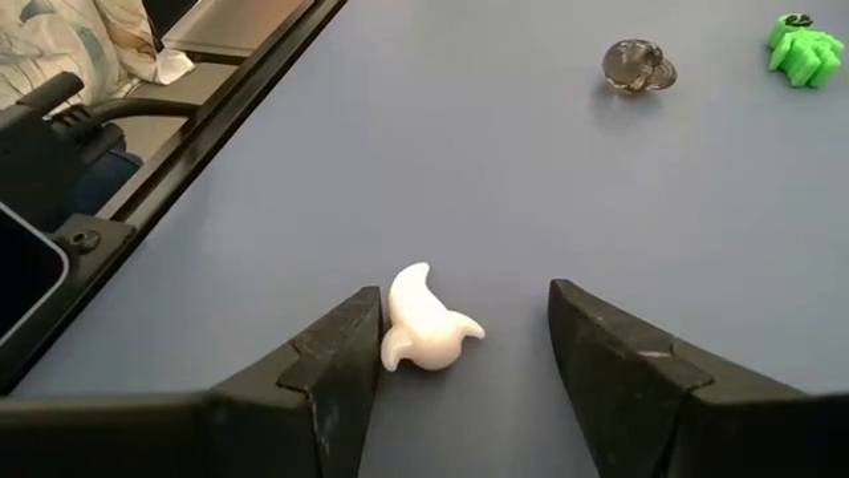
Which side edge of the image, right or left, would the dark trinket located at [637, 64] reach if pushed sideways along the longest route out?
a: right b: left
b: left
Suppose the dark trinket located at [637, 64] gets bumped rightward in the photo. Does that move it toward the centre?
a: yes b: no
b: no
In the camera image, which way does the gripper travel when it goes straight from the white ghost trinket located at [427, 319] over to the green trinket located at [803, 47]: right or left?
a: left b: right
b: right
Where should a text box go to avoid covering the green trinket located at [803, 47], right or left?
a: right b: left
b: left
